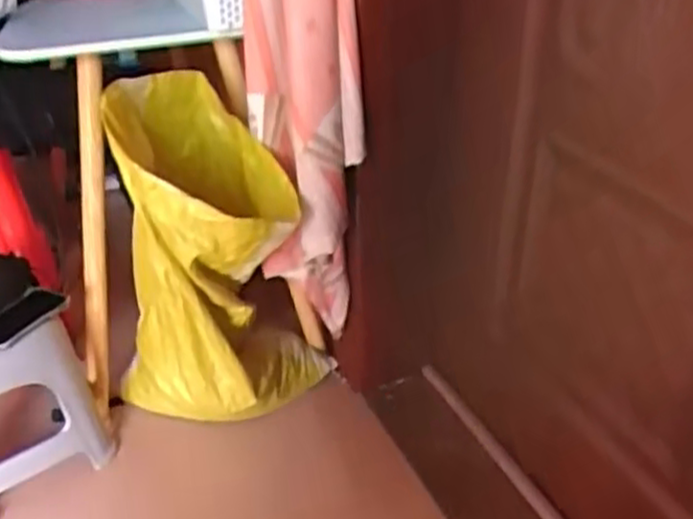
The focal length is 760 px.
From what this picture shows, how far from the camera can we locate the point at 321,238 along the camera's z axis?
1284 millimetres

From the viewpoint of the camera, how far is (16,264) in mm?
1301

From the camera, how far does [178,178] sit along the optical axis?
123.7cm

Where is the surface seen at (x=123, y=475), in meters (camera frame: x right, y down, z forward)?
(-0.463, 0.448, 1.567)

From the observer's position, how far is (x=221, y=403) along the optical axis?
1.418 metres

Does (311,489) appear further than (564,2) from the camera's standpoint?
Yes

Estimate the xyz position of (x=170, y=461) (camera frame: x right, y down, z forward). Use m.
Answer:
(-0.357, 0.408, 1.529)

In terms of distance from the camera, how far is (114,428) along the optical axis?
1.506 m

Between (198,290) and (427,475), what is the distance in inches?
23.66

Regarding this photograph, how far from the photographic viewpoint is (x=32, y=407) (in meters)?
1.275

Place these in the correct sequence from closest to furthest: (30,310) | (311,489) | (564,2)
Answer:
(564,2) → (30,310) → (311,489)

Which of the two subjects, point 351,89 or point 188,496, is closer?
point 351,89

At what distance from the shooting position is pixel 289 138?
3.904 ft

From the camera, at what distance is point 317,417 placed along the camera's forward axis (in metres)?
1.477

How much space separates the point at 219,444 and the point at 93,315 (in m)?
0.353

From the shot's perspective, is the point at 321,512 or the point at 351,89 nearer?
the point at 351,89

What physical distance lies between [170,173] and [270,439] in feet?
1.850

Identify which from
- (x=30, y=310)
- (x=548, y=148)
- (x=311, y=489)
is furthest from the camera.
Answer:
(x=311, y=489)

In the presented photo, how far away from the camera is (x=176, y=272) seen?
3.868 feet

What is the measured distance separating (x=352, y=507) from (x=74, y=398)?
0.584 m

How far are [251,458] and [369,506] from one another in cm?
25.3

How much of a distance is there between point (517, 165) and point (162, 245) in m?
0.542

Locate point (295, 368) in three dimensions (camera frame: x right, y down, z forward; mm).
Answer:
(-102, 218, 1517)
